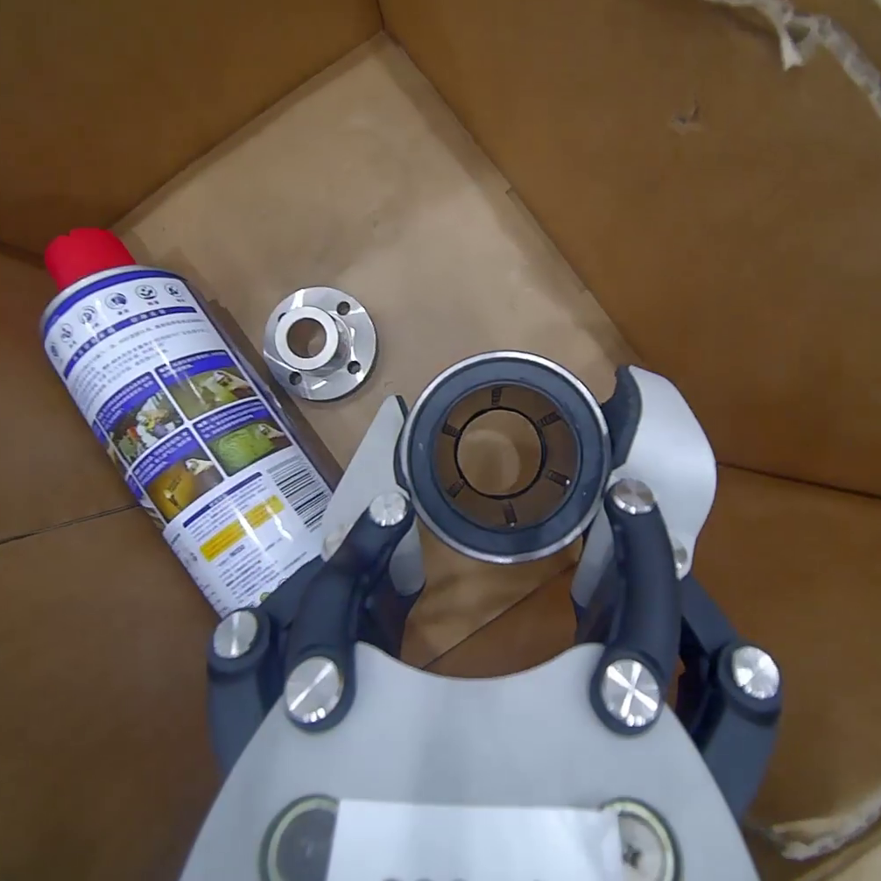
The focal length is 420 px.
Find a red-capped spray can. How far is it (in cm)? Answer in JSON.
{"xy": [179, 419], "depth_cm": 14.8}
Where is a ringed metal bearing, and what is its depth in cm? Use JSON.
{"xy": [424, 469], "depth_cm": 10.0}
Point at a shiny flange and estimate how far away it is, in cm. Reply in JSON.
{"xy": [321, 345], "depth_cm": 21.0}
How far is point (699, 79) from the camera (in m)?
0.086
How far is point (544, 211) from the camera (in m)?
0.200
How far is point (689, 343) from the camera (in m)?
0.161
